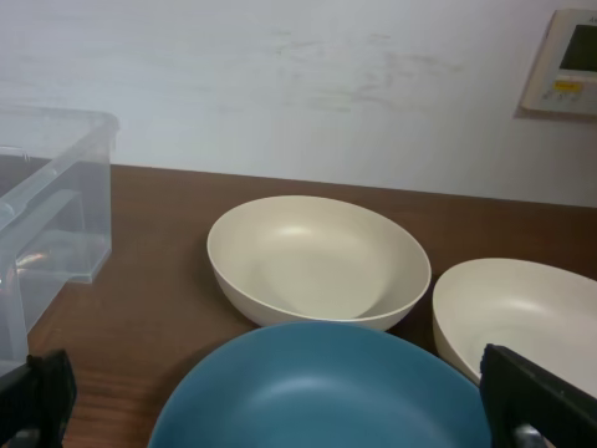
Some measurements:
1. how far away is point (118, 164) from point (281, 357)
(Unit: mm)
453
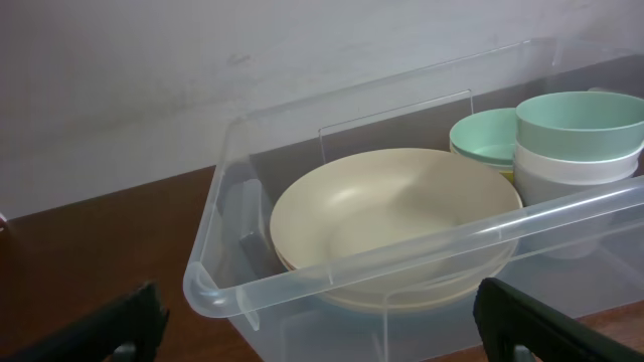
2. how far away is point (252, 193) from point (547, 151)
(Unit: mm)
235
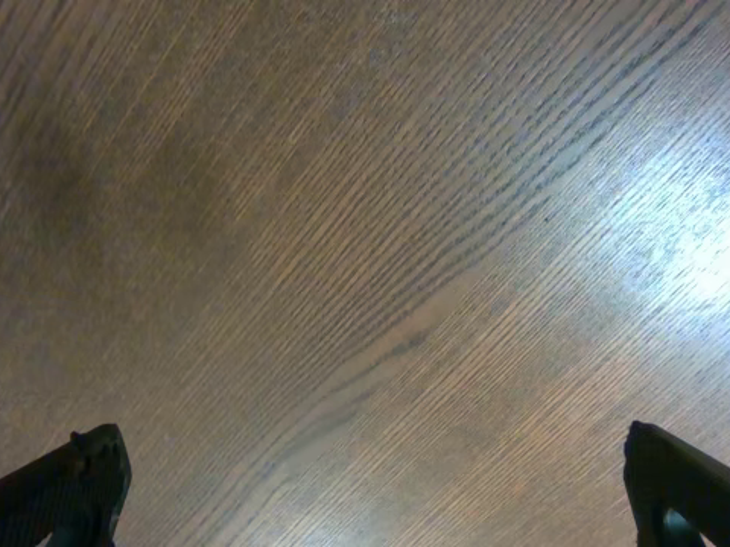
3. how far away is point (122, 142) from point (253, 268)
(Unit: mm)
70
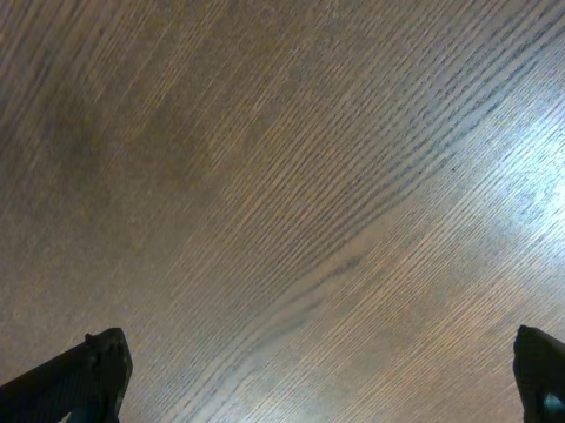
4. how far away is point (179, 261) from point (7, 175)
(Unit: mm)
98
